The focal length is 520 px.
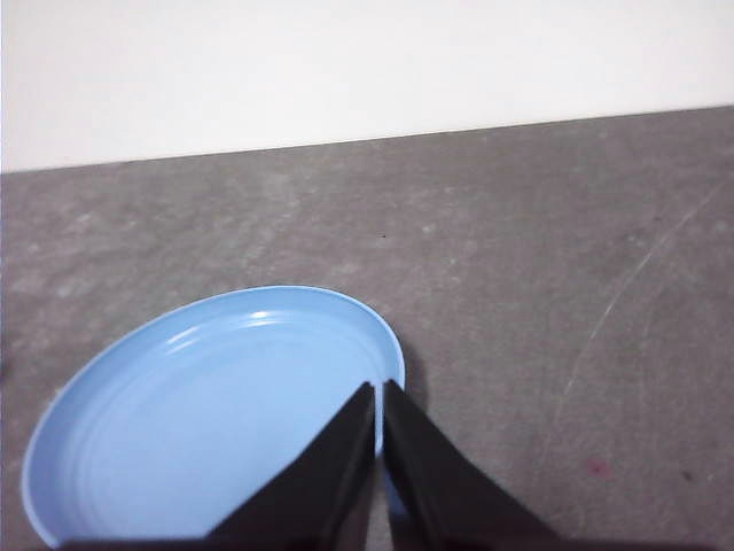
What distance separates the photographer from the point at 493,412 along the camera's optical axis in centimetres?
27.6

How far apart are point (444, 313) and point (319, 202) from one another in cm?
24.5

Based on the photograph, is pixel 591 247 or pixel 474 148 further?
pixel 474 148

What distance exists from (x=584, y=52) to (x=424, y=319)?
0.46 metres

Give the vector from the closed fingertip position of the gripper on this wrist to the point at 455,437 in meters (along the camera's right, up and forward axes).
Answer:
(0.040, -0.054, 0.142)

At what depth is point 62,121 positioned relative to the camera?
29.45 inches

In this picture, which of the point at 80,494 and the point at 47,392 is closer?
the point at 80,494

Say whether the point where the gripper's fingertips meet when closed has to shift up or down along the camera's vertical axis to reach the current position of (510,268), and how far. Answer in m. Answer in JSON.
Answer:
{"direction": "up", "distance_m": 0.034}

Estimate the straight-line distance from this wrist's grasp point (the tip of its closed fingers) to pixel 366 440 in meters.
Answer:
0.03

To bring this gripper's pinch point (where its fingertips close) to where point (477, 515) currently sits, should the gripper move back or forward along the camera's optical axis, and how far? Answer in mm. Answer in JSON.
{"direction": "back", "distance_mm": 53}

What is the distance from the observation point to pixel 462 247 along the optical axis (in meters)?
0.43

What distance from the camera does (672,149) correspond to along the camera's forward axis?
1.771 feet

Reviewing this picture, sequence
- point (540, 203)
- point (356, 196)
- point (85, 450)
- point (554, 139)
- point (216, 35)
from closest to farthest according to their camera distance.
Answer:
point (85, 450)
point (540, 203)
point (356, 196)
point (554, 139)
point (216, 35)

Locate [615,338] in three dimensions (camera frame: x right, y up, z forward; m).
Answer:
(0.144, -0.039, 0.312)

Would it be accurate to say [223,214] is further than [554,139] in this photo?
No

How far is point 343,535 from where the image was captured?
0.08 meters

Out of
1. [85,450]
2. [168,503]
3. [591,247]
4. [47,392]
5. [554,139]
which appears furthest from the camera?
[554,139]

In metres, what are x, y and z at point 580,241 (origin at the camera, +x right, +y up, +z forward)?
(0.163, 0.026, 0.412)

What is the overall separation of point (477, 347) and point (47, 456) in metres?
0.24

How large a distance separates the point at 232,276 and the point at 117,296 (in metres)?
0.10

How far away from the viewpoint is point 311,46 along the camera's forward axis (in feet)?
2.15

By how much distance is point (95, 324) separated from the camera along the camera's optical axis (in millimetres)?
405

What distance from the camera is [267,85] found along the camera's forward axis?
2.253ft

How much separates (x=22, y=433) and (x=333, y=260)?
9.62 inches

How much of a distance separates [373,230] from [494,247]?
0.381 feet

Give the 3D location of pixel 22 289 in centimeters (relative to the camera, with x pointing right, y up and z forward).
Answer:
(-32.1, -1.4, 47.2)

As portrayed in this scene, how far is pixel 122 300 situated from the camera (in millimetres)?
431
